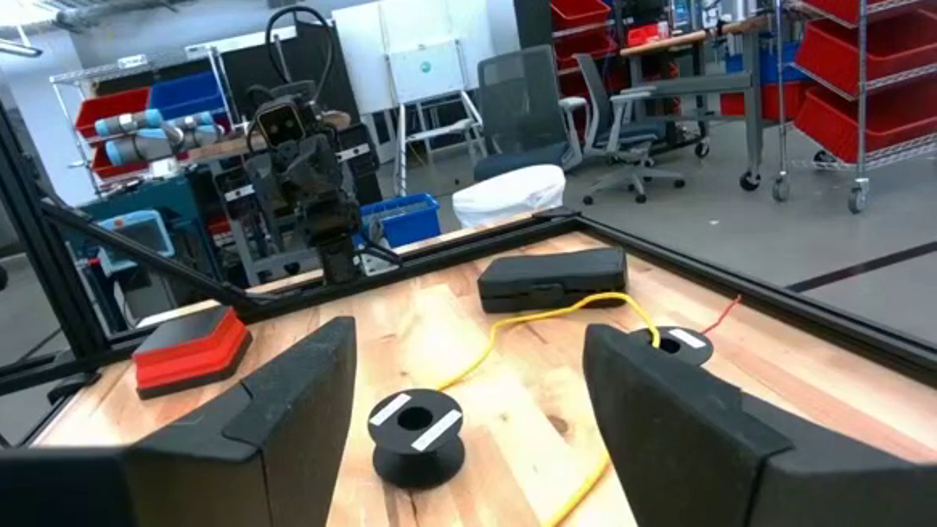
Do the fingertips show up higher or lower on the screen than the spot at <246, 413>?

higher

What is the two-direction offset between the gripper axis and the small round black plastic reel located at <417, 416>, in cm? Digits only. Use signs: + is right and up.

(-1.8, -18.9)

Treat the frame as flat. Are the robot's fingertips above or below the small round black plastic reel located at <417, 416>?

above

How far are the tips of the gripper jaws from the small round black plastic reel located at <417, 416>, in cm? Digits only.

28.8

